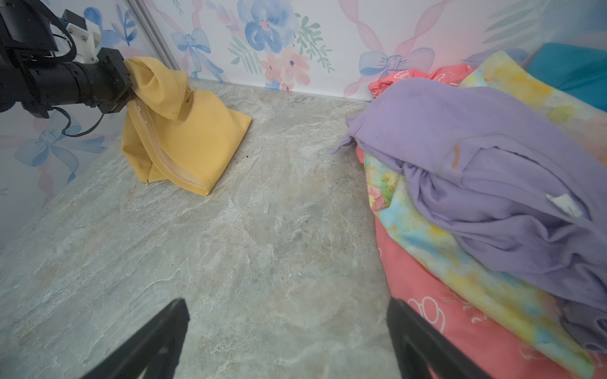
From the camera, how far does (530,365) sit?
0.666 feet

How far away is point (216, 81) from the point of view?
0.689 meters

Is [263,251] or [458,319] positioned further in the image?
[263,251]

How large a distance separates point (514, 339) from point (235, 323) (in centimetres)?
32.1

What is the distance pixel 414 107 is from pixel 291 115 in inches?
11.76

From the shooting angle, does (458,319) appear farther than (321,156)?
No

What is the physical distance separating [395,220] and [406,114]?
0.136 m

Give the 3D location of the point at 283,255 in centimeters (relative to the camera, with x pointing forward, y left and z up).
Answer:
(34.8, 0.6, -10.1)

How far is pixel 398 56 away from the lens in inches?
17.28

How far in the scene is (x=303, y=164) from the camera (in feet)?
1.450

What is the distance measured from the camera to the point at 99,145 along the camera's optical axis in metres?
0.613

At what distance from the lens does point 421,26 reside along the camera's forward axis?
0.389 meters

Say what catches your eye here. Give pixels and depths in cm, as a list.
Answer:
- coral-pink printed cloth (443,312): 24.1 cm

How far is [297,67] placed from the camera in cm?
55.0

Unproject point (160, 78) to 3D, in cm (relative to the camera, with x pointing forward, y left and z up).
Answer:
(39.4, 23.5, 19.2)

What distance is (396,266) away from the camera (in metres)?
0.287

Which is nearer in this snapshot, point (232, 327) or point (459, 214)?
point (459, 214)

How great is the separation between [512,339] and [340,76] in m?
0.514
